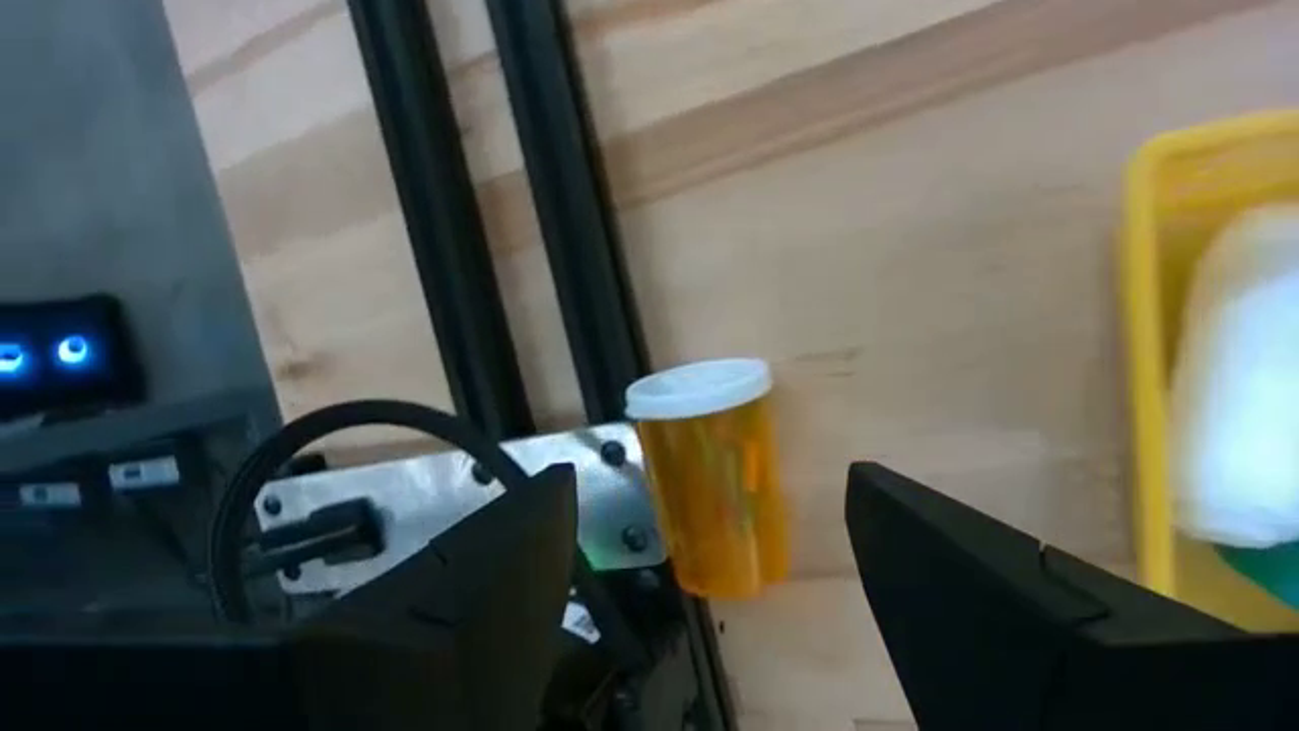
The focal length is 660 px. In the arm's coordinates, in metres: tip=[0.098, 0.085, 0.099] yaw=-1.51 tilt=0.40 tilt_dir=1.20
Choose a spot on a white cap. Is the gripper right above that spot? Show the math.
White cap: at (697, 388)
Where the gripper would land: (814, 367)
Error right in the image ≈ -0.028 m
Error up in the image ≈ -0.001 m
Image right, in the arm's axes = (cos(yaw), sin(yaw)) = (cos(-1.51), sin(-1.51)) = (0.061, -0.998)
Image up, in the arm's axes = (-sin(yaw), cos(yaw)) = (0.998, 0.061)
Move = error right * image right + error up * image up = -0.028 * (0.061, -0.998) + (-0.001) * (0.998, 0.061) = (-0.003, 0.028) m
Goal = tip + move = (0.098, 0.085) + (-0.003, 0.028) = (0.095, 0.113) m
Distance to move = sqrt((-0.003)^2 + 0.028^2) = 0.028 m
Lined up (within 0.02 m)? 0.028 >= 0.02, so no
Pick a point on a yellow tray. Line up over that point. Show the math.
Yellow tray: at (1210, 171)
Where the gripper would land: (814, 367)
Error right in the image ≈ 0.101 m
Error up in the image ≈ 0.058 m
Image right, in the arm's axes = (cos(yaw), sin(yaw)) = (cos(-1.51), sin(-1.51)) = (0.061, -0.998)
Image up, in the arm's axes = (-sin(yaw), cos(yaw)) = (0.998, 0.061)
Move = error right * image right + error up * image up = 0.101 * (0.061, -0.998) + 0.058 * (0.998, 0.061) = (0.064, -0.097) m
Goal = tip + move = (0.098, 0.085) + (0.064, -0.097) = (0.162, -0.012) m
Distance to move = sqrt(0.064^2 + (-0.097)^2) = 0.116 m
Lined up before moving (within 0.02 m)? 0.116 >= 0.02, so no
